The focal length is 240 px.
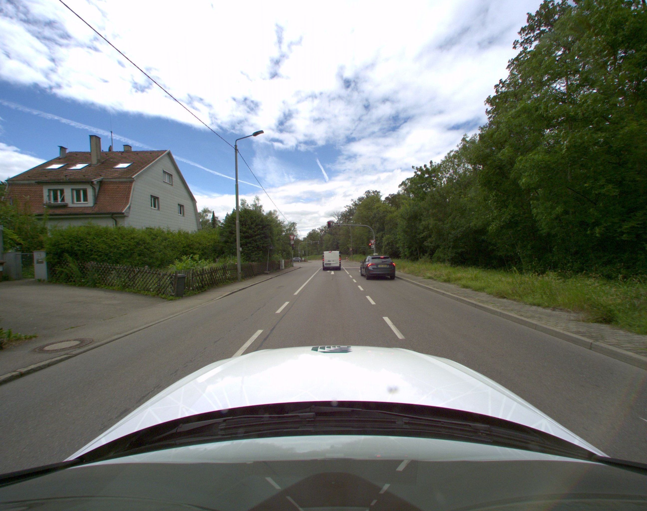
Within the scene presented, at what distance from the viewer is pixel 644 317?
4.17 m

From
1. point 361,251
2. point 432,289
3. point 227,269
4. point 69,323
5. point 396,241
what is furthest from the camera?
point 361,251

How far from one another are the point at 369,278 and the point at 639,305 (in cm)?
1038

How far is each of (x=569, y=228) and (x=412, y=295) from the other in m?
9.15

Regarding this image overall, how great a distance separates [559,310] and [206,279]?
41.5ft

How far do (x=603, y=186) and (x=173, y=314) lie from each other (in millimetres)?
16849

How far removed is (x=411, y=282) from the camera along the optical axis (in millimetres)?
12400

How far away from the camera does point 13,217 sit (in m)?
13.2

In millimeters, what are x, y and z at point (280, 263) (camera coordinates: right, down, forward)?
(-5372, 1000, 27444)

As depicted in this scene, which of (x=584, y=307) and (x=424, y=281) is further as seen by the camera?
(x=424, y=281)

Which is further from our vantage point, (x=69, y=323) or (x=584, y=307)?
(x=69, y=323)

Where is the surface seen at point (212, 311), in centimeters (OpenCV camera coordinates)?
(-354, 173, 740)

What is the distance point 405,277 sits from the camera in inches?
587

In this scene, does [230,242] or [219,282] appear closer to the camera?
[219,282]

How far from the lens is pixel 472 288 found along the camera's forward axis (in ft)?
29.1

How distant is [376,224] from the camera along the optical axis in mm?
44391

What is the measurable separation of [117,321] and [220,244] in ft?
49.4

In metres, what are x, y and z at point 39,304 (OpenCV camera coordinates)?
(-8.83, 1.52, 7.41)

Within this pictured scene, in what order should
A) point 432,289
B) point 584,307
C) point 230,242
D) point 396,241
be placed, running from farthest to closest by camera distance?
point 396,241
point 230,242
point 432,289
point 584,307

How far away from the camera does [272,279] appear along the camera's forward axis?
1751 cm

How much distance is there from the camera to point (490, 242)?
67.7 ft

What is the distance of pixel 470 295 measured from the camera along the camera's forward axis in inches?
321

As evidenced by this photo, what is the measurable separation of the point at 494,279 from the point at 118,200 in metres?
25.4
